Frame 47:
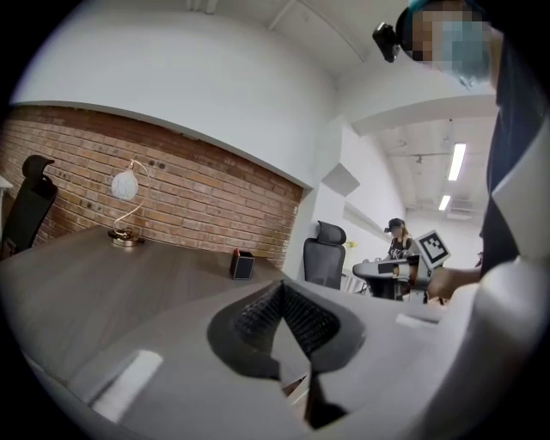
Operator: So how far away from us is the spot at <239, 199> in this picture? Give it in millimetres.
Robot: 869 mm
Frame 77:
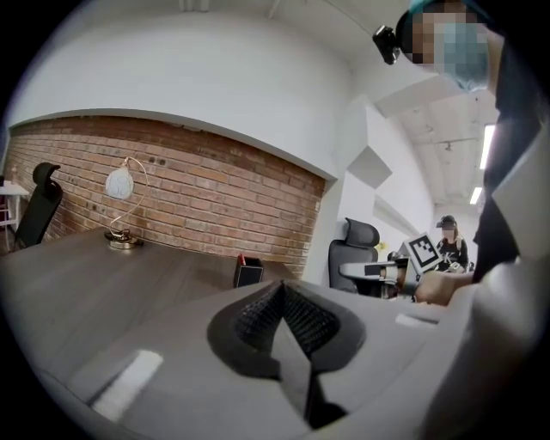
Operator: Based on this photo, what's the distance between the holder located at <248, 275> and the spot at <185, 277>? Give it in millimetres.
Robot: 250 mm
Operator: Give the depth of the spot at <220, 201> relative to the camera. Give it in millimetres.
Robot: 689 mm
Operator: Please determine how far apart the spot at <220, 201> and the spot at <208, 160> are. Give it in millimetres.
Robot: 245 mm
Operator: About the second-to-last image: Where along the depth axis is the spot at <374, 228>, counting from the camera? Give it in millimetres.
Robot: 2132 mm
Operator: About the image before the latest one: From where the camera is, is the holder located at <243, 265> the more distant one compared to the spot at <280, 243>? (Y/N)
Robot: N
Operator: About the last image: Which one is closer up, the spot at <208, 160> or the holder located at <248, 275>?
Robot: the holder located at <248, 275>
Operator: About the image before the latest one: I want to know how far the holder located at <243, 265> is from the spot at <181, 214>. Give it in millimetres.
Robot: 508 mm
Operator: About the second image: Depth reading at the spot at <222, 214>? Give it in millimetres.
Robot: 699 mm
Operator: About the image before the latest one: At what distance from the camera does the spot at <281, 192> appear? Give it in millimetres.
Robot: 1043 mm
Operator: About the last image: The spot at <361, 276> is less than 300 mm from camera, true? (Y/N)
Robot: Y
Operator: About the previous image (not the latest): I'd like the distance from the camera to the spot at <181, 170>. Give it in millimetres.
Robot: 655 mm
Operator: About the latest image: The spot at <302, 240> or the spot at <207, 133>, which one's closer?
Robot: the spot at <207, 133>
